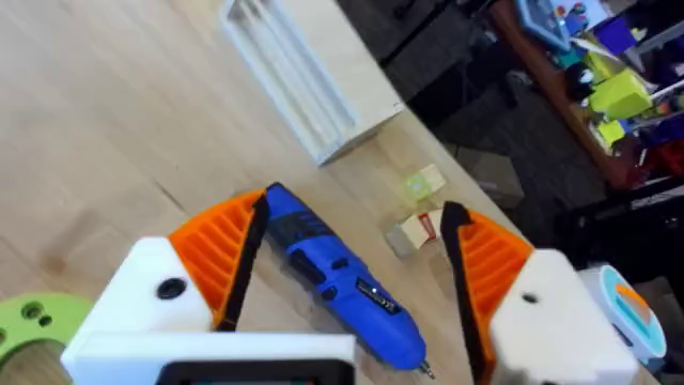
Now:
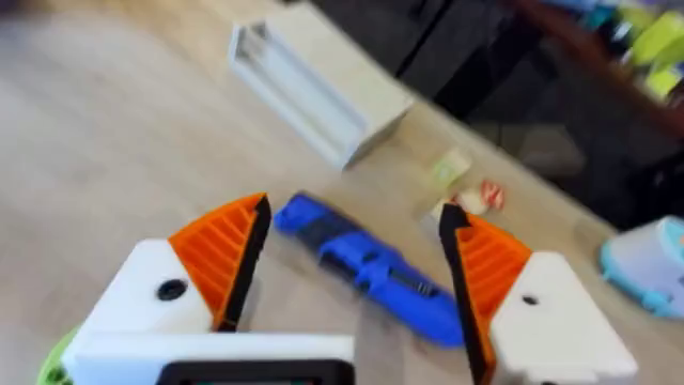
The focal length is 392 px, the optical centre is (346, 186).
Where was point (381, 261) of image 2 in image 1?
[350, 269]
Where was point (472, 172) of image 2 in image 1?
[442, 191]
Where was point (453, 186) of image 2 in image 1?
[423, 203]
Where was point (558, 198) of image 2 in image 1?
[516, 229]
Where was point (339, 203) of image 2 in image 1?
[311, 199]
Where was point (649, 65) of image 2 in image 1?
[602, 114]
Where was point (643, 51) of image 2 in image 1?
[600, 104]
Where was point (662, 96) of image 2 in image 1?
[608, 145]
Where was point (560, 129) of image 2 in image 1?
[509, 158]
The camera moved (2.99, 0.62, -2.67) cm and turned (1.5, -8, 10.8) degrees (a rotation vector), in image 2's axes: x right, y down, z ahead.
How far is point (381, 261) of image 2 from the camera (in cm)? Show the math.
Same point in image 1: (350, 269)
Lens distortion: small
Corrected for the turn = (350, 269) rotated by (-1.5, 8, -10.8) degrees = (422, 274)
Disparity in x = 422 - 381 = 41 px
Pixels from centre = 422 - 346 = 76 px
Depth = (focal length * move right - pixels from centre * move ahead) / disparity = (392 * 2.99 - 76 * (-2.67)) / 41 = (1172.08 - (-202.92)) / 41 = 1375 / 41 = 33.5 cm
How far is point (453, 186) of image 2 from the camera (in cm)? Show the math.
Same point in image 1: (423, 203)
Lens distortion: small
Corrected for the turn = (423, 203) rotated by (-1.5, 8, -10.8) degrees = (485, 193)
Disparity in x = 485 - 453 = 32 px
Pixels from centre = 485 - 346 = 139 px
Depth = (focal length * move right - pixels from centre * move ahead) / disparity = (392 * 2.99 - 139 * (-2.67)) / 32 = (1172.08 - (-371.13)) / 32 = 1543.21 / 32 = 48.2 cm
